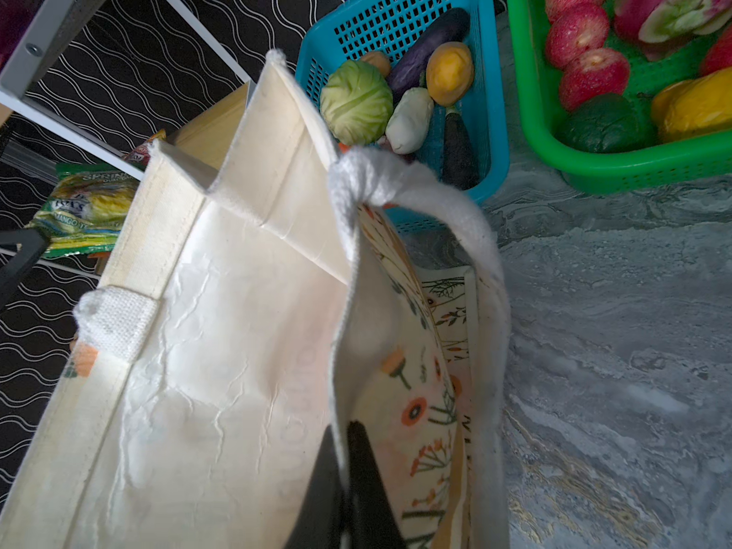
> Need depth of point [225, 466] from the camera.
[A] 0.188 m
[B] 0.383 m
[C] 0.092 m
A
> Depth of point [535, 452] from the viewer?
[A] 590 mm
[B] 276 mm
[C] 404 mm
B
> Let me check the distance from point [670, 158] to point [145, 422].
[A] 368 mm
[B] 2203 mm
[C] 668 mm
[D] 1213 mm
A
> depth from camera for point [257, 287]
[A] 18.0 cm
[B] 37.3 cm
A
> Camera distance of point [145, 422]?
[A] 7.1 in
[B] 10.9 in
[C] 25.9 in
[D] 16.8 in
A
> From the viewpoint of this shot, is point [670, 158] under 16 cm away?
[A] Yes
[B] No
B
